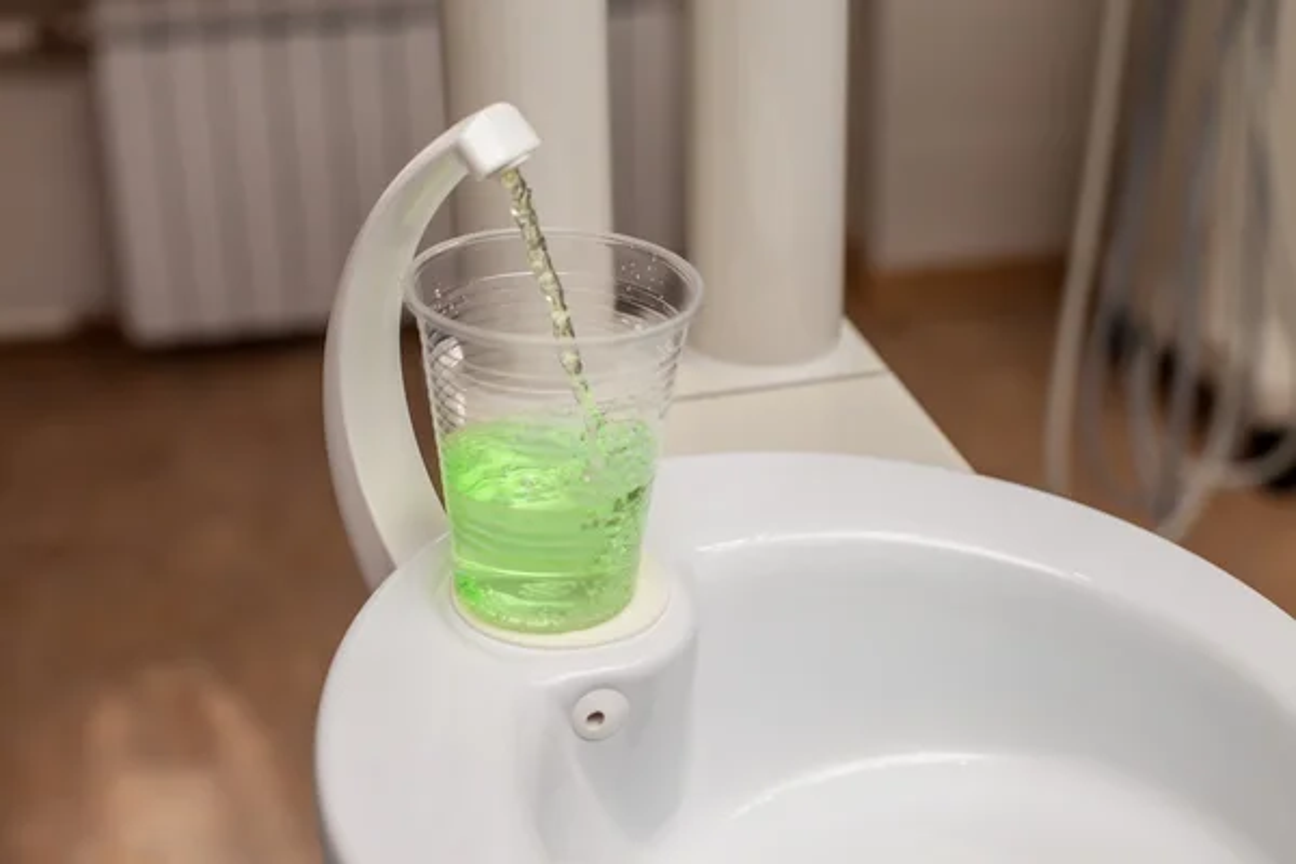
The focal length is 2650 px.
To fit around the stream of liquid at (551, 294), the fingers should spread 0.005 m.
The real-world length of the stream of liquid at (551, 294) comes to approximately 0.069 m.
In reality, the curved faucet arm is 0.018 m wide.
Based on the photo, the length of the plastic cup is estimated at 0.098 m.
A gripper closing on the green liquid at (547, 519) needs an opening of about 0.054 m.
The physical width of the water nozzle comes out to 0.018 m.
From the look of it, the stream of liquid at (551, 294) is 0.656 m from the camera.
